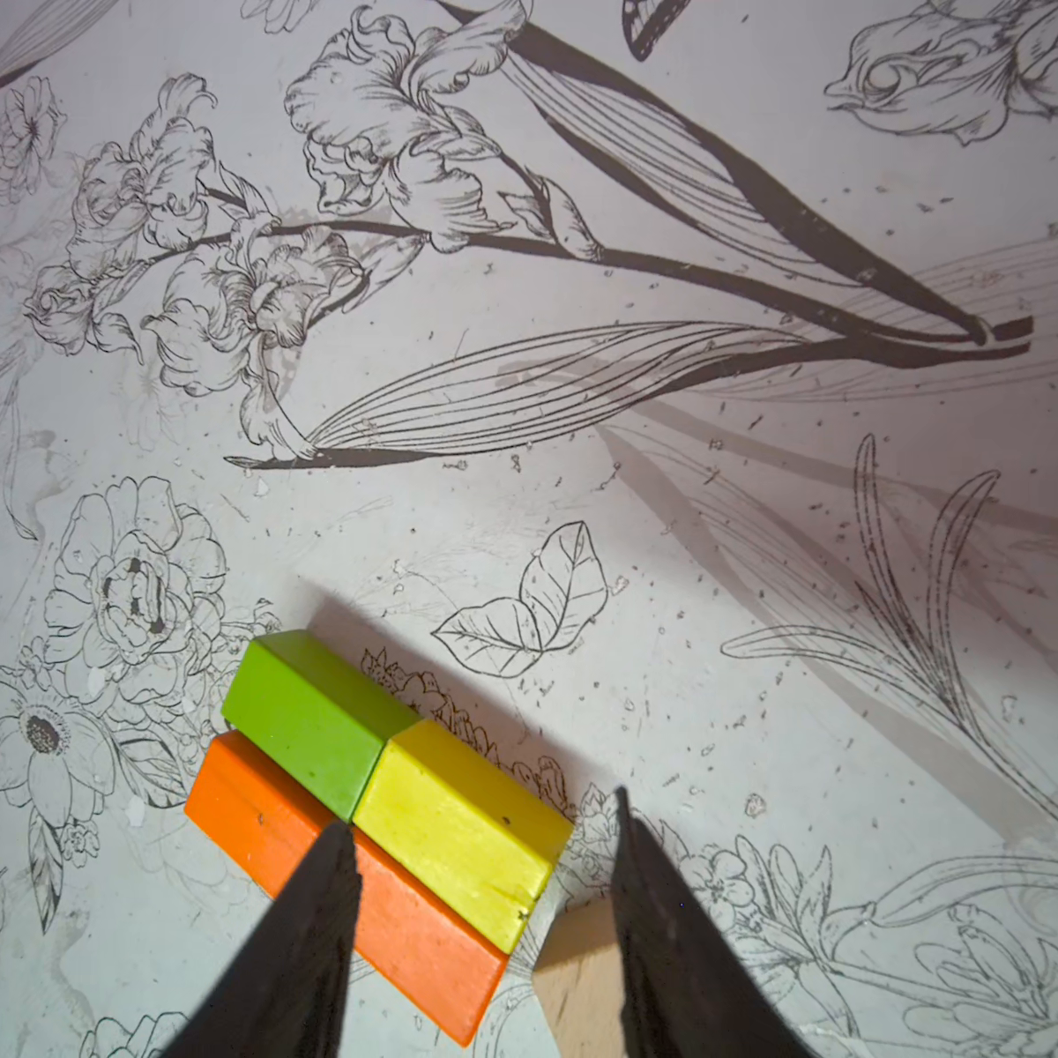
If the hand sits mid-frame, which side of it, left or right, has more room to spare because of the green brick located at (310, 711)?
right
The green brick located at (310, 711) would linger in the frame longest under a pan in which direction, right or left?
left
